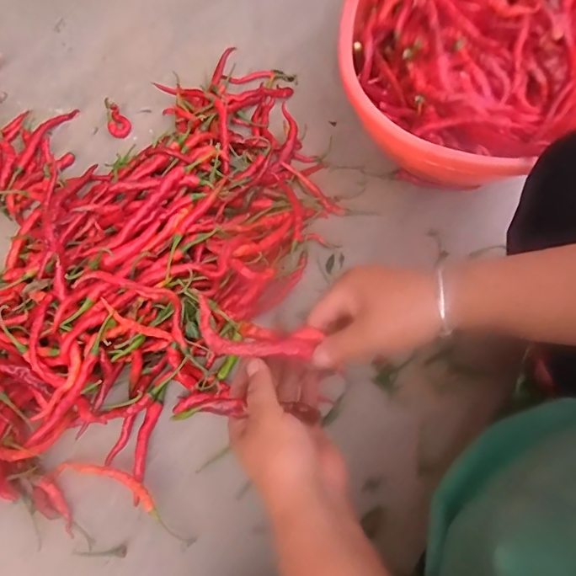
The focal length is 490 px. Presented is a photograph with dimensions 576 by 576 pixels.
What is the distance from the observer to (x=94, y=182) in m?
0.66

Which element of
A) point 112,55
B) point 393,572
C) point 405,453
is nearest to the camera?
point 393,572

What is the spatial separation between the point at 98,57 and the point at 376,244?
548mm

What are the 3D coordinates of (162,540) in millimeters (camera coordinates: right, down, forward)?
(-124, 249, 479)

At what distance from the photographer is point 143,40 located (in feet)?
2.62

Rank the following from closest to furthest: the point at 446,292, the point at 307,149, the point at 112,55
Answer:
the point at 446,292, the point at 307,149, the point at 112,55

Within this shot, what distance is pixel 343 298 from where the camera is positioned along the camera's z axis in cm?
36.2

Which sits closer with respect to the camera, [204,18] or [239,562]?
[239,562]

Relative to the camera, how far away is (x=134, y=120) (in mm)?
709

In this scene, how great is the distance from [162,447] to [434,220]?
1.401 feet

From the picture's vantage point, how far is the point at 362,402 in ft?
1.78

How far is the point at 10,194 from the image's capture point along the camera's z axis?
24.46 inches

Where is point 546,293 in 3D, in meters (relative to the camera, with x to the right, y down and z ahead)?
(0.157, 0.003, 0.295)

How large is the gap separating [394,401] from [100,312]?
1.078ft

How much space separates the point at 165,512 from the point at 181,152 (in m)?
0.40

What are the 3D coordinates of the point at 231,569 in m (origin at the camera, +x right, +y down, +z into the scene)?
(-0.056, 0.277, 0.478)

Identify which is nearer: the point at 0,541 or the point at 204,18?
the point at 0,541

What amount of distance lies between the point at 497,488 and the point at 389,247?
1.100 ft

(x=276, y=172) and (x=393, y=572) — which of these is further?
(x=276, y=172)

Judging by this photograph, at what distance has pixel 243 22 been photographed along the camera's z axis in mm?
816

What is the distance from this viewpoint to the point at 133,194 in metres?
0.55

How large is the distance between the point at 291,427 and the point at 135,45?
0.72 m

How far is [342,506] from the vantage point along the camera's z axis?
0.998 feet
